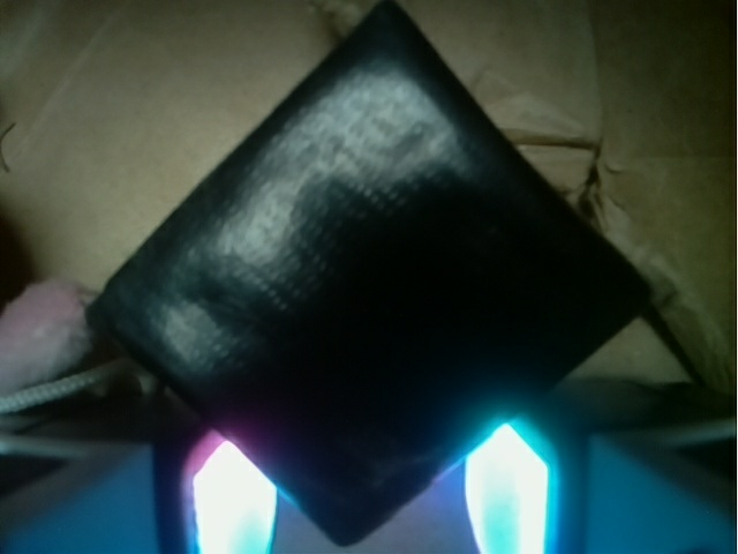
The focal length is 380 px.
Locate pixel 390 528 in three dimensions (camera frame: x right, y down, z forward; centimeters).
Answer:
(0.7, 4.1, 6.1)

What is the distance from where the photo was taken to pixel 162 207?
0.200 feet

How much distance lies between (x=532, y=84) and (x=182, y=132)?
0.056 meters

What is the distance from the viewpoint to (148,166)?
0.061 meters

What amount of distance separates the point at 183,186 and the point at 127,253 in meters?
0.015

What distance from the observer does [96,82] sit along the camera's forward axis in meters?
0.060

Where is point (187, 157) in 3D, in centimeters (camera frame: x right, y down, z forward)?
(-2.6, -2.0, 6.1)

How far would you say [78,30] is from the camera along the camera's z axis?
60 millimetres

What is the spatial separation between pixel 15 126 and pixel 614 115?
0.334 feet

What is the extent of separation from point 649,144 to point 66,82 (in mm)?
98

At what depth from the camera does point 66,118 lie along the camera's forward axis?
0.061 meters

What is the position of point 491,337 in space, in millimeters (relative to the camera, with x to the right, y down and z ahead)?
(15, 6, 40)

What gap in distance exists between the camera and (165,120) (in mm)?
60

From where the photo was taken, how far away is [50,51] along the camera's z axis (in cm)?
6.0

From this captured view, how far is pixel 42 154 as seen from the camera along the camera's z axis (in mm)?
61

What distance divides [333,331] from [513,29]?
0.056 metres

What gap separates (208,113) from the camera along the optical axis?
6.0cm
